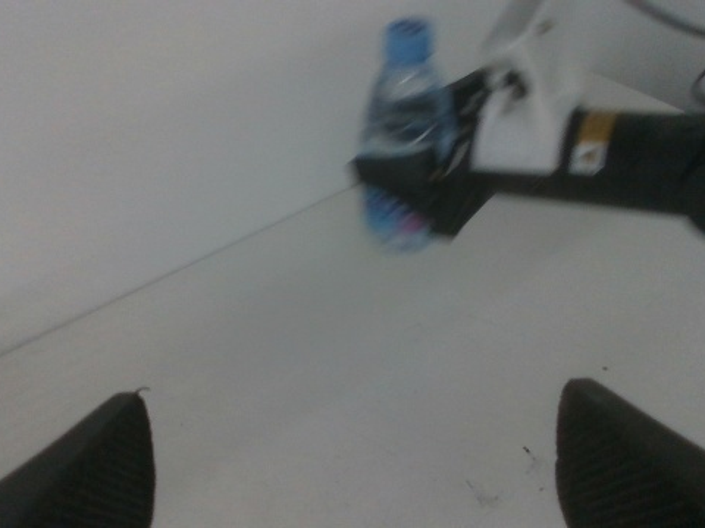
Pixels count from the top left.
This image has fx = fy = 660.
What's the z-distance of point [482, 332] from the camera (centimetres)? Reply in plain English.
The camera is separated from point [482, 332] by 56.5 cm.
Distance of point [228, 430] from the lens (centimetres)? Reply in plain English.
The distance from the camera to point [228, 430] is 51.9 cm.
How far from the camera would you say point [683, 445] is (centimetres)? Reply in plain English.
From the lens, point [683, 445] is about 9.3 cm away.
